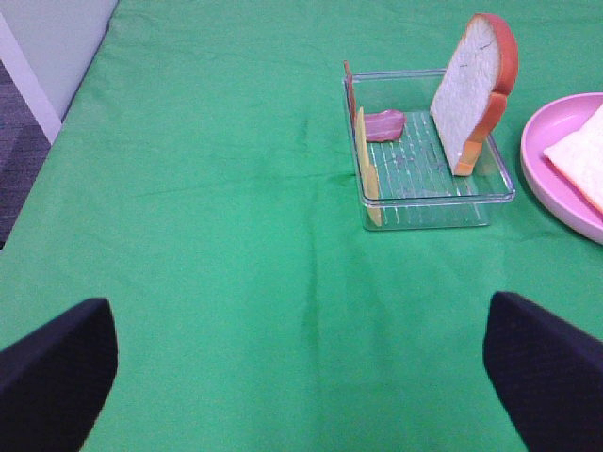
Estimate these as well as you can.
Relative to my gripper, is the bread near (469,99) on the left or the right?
right

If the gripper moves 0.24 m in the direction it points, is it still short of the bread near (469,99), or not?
yes

